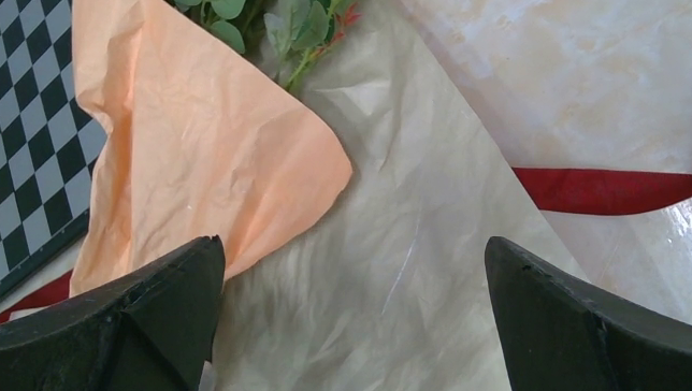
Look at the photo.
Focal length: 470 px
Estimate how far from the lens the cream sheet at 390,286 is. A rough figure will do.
Depth: 29 centimeters.

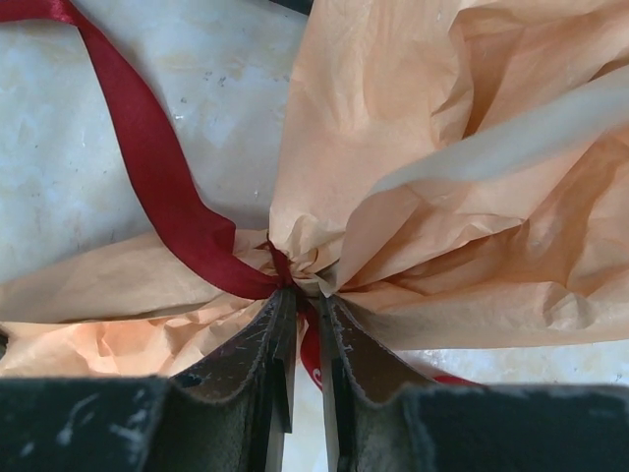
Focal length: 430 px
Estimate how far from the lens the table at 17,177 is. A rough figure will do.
Depth: 20 centimeters.

